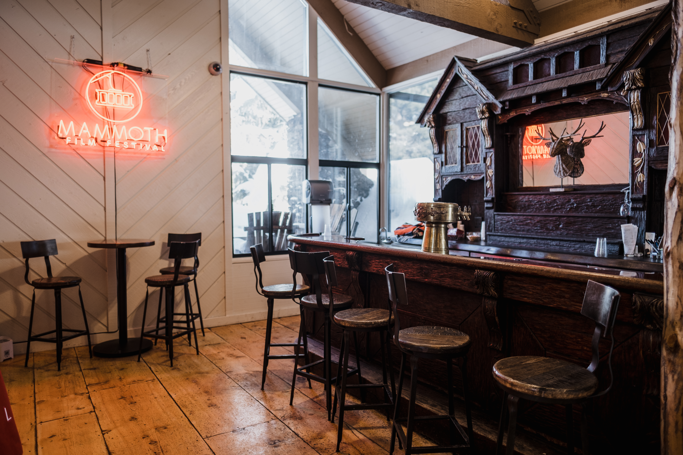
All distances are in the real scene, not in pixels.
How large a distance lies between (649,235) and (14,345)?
5.54 meters

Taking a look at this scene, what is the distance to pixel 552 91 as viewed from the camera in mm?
4137

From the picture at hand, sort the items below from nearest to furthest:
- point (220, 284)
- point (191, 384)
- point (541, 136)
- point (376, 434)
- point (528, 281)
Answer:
point (528, 281), point (376, 434), point (191, 384), point (541, 136), point (220, 284)

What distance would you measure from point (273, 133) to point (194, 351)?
2.79 meters

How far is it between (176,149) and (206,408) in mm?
3009

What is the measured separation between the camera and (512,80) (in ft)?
14.6

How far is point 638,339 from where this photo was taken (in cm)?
194

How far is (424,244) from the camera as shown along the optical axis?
298cm

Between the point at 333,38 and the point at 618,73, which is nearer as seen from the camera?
the point at 618,73

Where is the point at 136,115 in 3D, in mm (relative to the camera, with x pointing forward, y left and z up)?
(4836, 2159, 1186)

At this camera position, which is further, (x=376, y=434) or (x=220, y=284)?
(x=220, y=284)

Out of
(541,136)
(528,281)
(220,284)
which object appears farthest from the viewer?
(220,284)

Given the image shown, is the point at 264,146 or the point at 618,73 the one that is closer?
the point at 618,73

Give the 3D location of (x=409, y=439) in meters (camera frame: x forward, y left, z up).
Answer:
(2.04, -0.30, -0.94)

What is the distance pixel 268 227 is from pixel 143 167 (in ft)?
5.31

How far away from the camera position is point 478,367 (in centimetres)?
261

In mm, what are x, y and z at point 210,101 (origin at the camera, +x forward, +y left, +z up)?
(5230, 1498, 1443)

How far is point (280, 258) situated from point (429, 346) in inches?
156

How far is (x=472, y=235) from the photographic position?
4602 mm

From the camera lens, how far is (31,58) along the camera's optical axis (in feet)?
14.2

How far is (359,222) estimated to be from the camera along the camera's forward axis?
664cm

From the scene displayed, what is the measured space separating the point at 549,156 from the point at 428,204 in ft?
6.92

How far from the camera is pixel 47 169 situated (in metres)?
4.43
